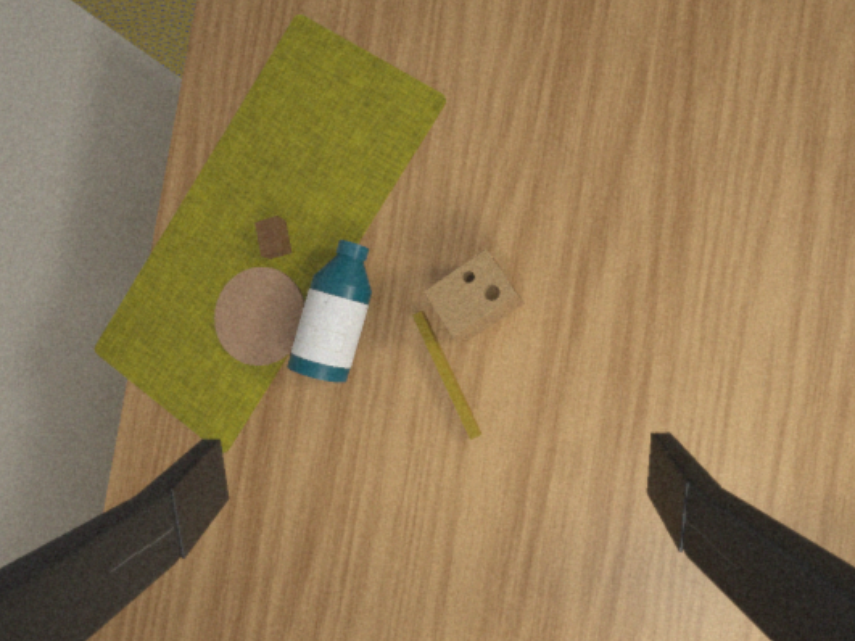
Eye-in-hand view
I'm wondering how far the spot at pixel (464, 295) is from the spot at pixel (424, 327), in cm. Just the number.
8.5
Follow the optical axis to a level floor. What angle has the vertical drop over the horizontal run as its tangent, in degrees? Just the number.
74
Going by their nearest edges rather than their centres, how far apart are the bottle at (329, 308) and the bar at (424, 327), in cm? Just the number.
4.3
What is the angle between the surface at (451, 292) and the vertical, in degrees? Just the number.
90
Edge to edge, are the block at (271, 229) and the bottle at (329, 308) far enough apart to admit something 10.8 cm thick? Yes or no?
no
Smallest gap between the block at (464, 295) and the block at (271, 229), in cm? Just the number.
17.2
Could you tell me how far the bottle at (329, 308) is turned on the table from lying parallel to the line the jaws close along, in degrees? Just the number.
73
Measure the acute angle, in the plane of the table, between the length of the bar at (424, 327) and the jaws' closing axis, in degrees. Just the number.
65
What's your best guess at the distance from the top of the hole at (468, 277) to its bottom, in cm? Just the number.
1.8
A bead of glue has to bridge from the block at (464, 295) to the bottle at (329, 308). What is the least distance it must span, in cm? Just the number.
6.6
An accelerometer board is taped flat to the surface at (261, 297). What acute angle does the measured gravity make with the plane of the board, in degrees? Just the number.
90
